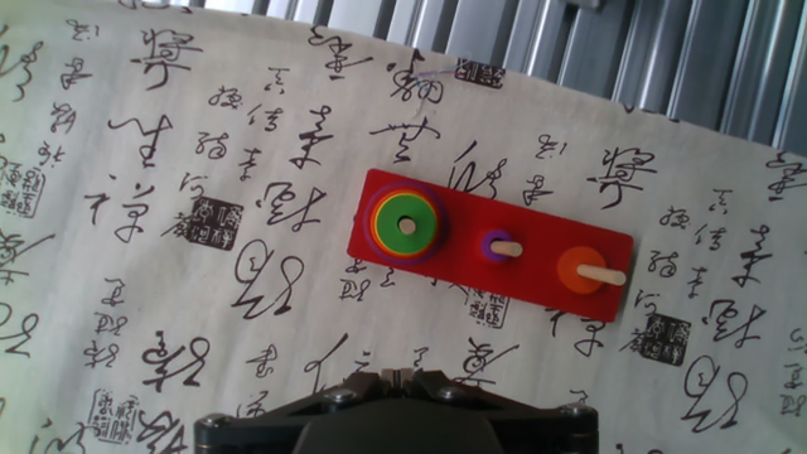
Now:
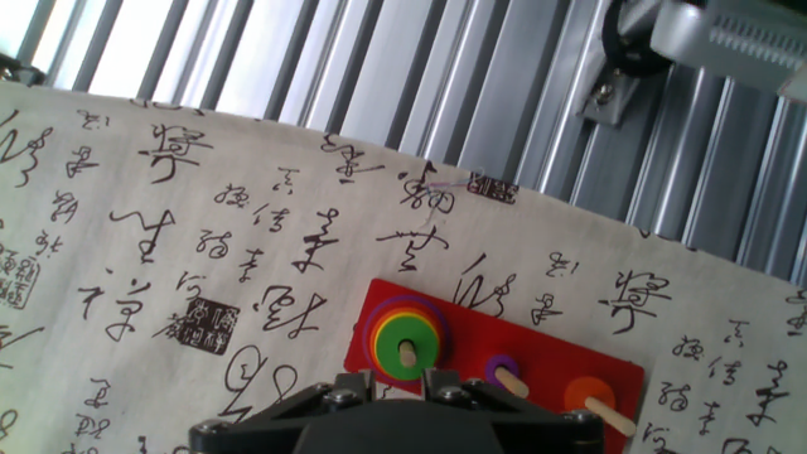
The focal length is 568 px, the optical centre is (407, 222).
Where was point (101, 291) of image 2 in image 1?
[107, 197]
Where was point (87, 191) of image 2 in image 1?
[84, 101]
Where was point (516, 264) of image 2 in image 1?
[506, 148]
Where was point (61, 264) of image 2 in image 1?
[65, 173]
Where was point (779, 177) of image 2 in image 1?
[758, 49]
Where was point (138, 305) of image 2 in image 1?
[144, 208]
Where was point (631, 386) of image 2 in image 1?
[621, 253]
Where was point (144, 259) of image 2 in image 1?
[145, 163]
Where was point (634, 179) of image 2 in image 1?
[617, 59]
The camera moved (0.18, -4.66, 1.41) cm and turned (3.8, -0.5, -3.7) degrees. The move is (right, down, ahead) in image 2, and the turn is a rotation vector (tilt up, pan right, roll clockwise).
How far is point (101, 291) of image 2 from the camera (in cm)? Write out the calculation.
Match in image 1: (107, 197)
Lens distortion: small
Corrected for the turn = (107, 197) rotated by (-3.8, 0.5, 3.7) degrees = (115, 216)
Disparity in y = 216 - 291 = -75 px
Pixels from centre = 216 - 222 = -6 px
Depth = (focal length × move down - pixels from centre × move ahead) / disparity = (568 × (-4.66) - (-6) × 1.41) / (-75) = (-2646.88 - (-8.46)) / (-75) = -2638.42 / (-75) = 35.2 cm
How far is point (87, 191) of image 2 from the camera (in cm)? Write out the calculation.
Match in image 1: (84, 101)
Lens distortion: small
Corrected for the turn = (84, 101) rotated by (-3.8, 0.5, 3.7) degrees = (102, 120)
Disparity in y = 120 - 191 = -71 px
Pixels from centre = 120 - 222 = -102 px
Depth = (focal length × move down - pixels from centre × move ahead) / disparity = (568 × (-4.66) - (-102) × 1.41) / (-71) = (-2646.88 - (-143.82)) / (-71) = -2503.06 / (-71) = 35.3 cm
